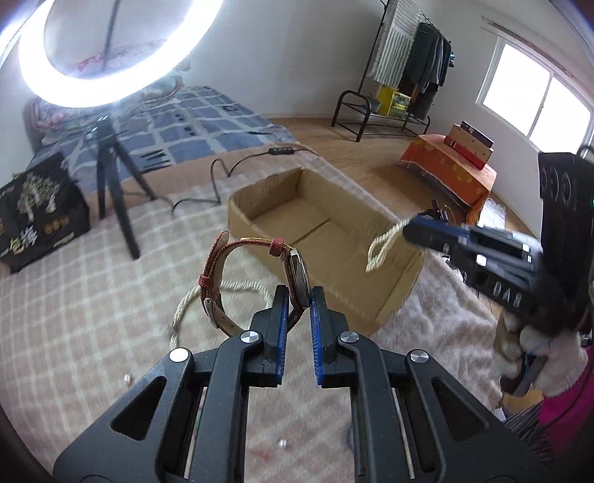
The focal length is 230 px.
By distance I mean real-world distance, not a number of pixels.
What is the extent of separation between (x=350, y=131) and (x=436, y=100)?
67.82 inches

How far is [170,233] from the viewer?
12.20 inches

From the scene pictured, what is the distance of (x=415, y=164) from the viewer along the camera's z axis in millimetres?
1461

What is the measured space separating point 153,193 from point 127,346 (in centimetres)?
26.5

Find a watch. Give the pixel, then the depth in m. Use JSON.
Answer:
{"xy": [299, 277], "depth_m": 0.109}

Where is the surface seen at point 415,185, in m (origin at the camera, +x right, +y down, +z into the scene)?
(0.809, -0.338, 1.403)

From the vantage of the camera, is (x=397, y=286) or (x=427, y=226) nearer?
(x=427, y=226)

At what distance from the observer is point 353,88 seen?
191.7cm

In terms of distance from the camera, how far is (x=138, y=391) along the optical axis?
45mm

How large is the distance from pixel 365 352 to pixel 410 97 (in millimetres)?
2569

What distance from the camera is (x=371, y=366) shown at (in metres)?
0.061

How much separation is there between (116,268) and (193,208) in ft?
0.547

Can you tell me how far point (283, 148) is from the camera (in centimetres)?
55.8

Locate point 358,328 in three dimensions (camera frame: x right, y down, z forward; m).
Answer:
(0.067, 0.104, 0.231)

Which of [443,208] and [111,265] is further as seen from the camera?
[443,208]

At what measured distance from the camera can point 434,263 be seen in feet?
1.242

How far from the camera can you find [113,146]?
0.698ft

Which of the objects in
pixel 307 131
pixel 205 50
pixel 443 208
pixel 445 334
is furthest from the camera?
pixel 307 131
